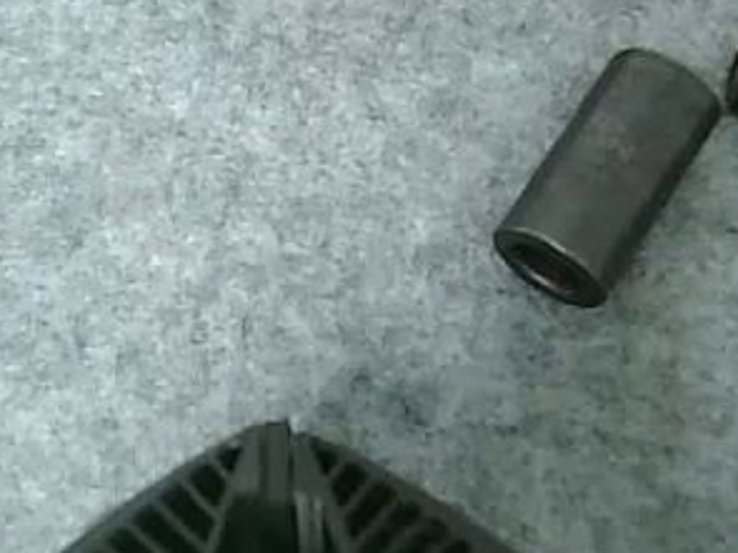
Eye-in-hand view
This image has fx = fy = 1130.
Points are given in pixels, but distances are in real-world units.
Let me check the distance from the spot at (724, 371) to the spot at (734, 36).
54 millimeters
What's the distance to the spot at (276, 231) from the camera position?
166 millimeters
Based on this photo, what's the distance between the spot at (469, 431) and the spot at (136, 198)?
59 millimeters
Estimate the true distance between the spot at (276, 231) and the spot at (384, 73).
30 millimeters
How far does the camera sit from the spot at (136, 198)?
167 millimeters
